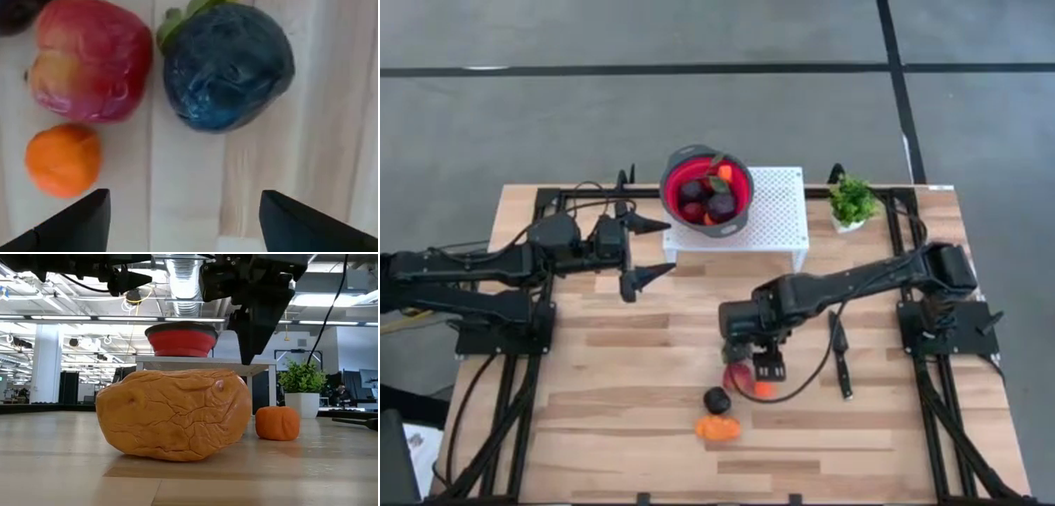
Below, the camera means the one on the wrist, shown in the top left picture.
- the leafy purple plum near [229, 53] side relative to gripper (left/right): Right.
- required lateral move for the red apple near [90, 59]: Left.
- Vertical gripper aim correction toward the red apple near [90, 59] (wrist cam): Up.
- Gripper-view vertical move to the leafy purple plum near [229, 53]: Up.
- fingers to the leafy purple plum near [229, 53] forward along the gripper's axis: 48 millimetres.
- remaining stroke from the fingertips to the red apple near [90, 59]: 52 millimetres.
